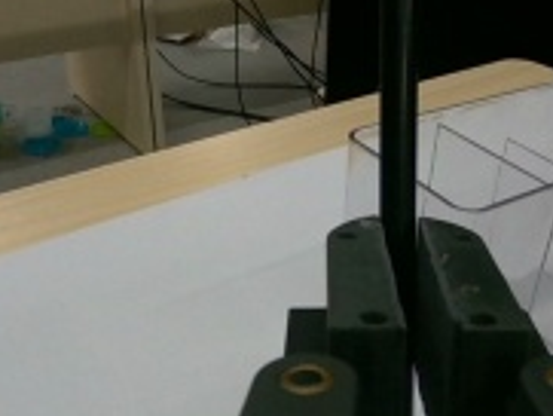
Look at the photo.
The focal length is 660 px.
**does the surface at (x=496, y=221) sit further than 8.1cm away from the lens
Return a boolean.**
true

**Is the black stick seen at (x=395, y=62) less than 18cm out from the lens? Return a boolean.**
true

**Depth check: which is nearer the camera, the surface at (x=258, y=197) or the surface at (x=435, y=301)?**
the surface at (x=435, y=301)

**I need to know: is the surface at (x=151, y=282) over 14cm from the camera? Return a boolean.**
true

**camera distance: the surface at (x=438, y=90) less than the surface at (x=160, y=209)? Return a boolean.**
false

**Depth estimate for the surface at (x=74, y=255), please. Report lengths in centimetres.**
roughly 33.3cm

